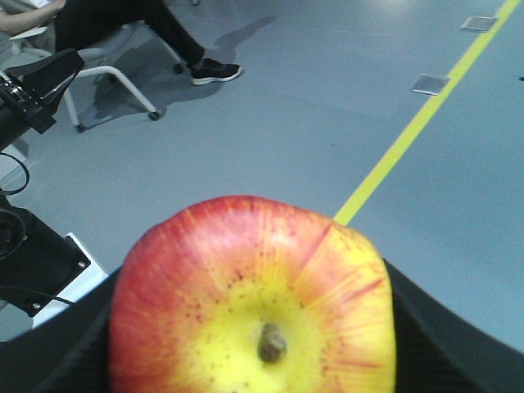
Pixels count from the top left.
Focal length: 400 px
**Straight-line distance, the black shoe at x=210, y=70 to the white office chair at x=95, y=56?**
602 millimetres

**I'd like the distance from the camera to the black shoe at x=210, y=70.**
2275 millimetres

